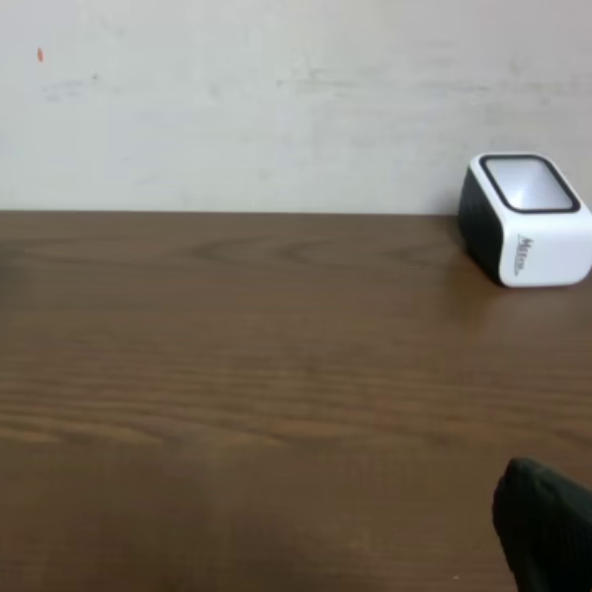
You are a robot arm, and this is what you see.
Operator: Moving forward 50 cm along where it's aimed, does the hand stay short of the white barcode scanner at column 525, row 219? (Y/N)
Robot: N.
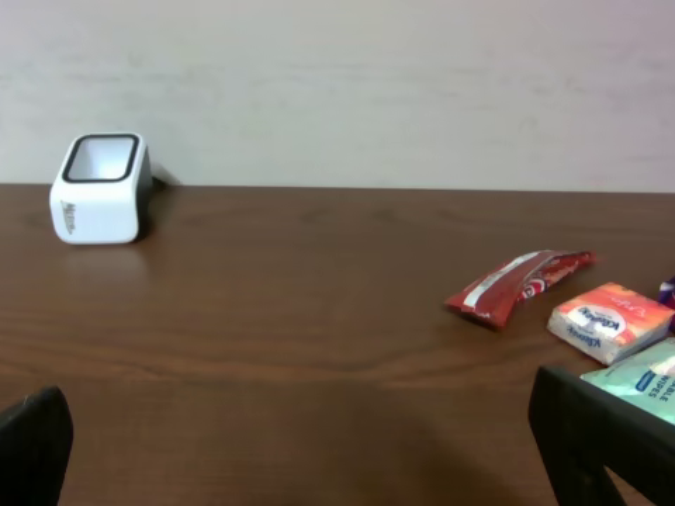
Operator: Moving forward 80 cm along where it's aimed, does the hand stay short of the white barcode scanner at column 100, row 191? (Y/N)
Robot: N.
